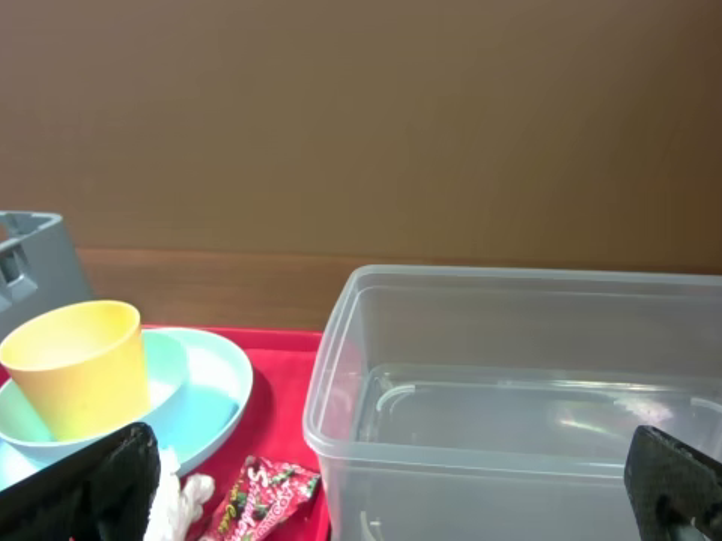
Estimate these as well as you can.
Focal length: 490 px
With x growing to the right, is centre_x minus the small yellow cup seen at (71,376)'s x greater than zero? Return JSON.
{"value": "yes"}
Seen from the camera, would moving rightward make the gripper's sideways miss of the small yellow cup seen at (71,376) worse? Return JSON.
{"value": "yes"}
